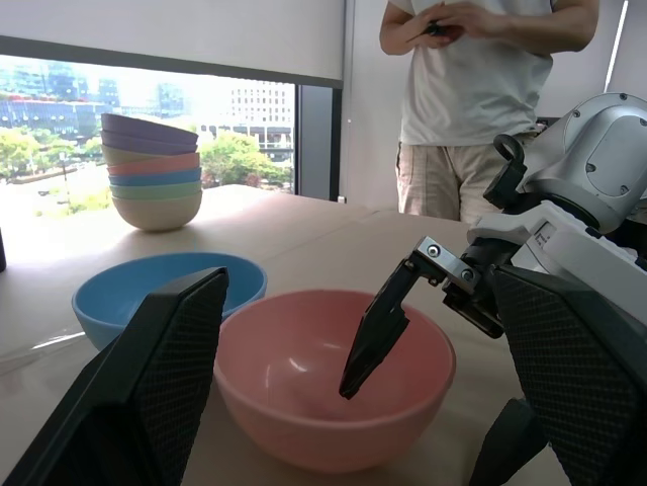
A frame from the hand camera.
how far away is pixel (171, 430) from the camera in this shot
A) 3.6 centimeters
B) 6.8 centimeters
B
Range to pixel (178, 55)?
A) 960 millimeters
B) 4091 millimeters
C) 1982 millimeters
A
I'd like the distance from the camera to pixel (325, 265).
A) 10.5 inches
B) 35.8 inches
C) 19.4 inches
C
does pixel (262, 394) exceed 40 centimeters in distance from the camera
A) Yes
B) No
B
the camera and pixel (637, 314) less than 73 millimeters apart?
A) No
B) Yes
A
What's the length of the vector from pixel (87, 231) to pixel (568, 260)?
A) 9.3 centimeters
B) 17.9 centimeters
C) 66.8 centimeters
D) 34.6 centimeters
C
